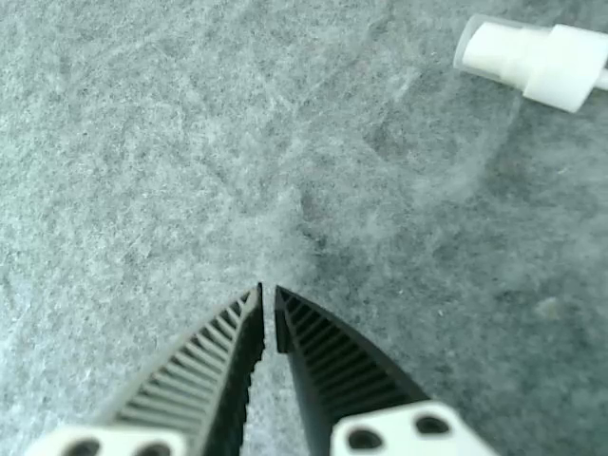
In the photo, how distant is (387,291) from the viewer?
0.444 feet

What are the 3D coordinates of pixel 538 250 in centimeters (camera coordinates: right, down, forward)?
(7.1, 0.7, 12.8)

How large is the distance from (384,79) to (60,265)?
13.9cm

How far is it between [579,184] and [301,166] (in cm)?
8.4

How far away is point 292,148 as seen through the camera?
147 mm

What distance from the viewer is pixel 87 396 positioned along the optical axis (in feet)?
0.52

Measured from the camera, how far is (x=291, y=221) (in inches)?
5.70

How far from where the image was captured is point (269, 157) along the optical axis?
0.15 meters

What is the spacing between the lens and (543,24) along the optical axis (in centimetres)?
13.5

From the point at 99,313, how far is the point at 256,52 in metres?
0.11

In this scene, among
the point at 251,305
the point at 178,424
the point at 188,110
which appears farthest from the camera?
the point at 188,110

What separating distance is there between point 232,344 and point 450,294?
0.222 feet

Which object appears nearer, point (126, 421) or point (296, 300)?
point (126, 421)

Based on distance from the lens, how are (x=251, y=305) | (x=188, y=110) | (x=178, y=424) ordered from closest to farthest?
(x=178, y=424) < (x=251, y=305) < (x=188, y=110)

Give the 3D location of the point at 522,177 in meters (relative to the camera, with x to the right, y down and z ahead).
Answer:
(0.068, -0.015, 0.131)

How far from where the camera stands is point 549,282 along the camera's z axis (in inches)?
4.95

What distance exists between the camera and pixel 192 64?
16.4cm

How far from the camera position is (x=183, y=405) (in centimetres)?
8.4

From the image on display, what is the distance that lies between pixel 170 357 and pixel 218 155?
77 mm

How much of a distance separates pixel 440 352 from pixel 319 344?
47 millimetres

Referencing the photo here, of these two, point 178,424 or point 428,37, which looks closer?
point 178,424

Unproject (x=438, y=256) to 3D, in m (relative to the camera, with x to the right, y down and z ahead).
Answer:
(0.043, 0.009, 0.132)
